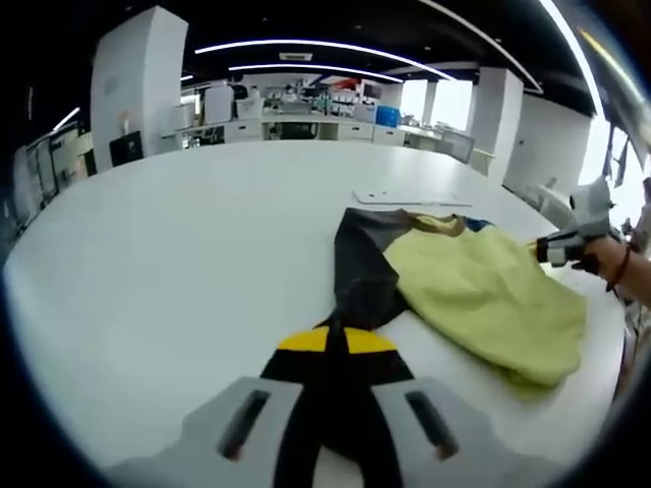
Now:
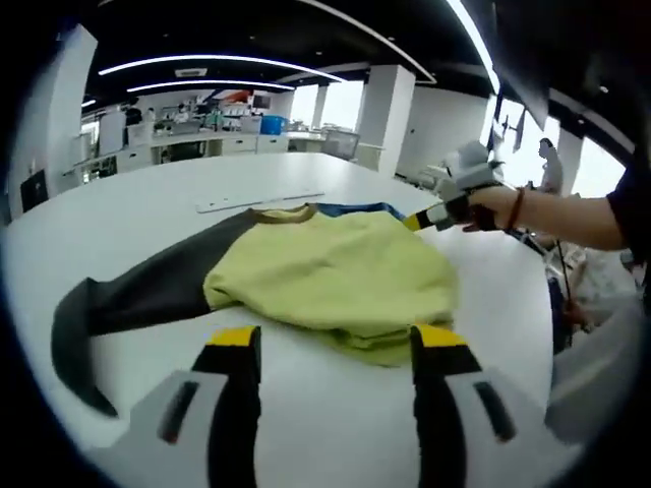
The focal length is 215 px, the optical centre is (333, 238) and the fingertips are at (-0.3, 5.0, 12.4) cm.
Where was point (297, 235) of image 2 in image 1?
[452, 249]
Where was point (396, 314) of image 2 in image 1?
[553, 363]
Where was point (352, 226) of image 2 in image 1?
[500, 251]
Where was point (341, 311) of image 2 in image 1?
[507, 348]
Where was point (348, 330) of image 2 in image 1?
[519, 372]
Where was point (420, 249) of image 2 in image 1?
[557, 291]
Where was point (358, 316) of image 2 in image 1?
[526, 360]
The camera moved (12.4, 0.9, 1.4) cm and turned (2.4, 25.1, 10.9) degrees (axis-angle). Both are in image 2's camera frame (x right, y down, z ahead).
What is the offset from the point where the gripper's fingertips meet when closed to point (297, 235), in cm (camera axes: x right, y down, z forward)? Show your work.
Match in image 1: (452, 249)
Lens distortion: too large to triangulate
Estimated depth ≈ 31.4 cm
Right of the camera = (x - centre x) · depth / focal length = (297 - 333) · 31.4 / 215 = -5.3 cm
Down from the camera = (y - centre y) · depth / focal length = (235 - 238) · 31.4 / 215 = -0.4 cm
From the fingertips = (right, down, depth) - fingertips = (-5.3, -0.4, 31.4) - (-0.3, 5.0, 12.4) = (-5.0, -5.4, 19.0) cm
Between the fingers? no
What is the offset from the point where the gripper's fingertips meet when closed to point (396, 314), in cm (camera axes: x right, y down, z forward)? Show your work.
Match in image 1: (553, 363)
Lens distortion: too large to triangulate
Estimated depth ≈ 16.6 cm
Right of the camera ≈ 5.2 cm
Down from the camera ≈ 6.3 cm
From the fingertips = (right, down, depth) - fingertips = (5.2, 6.3, 16.6) - (-0.3, 5.0, 12.4) = (5.5, 1.3, 4.2) cm
Between the fingers? no
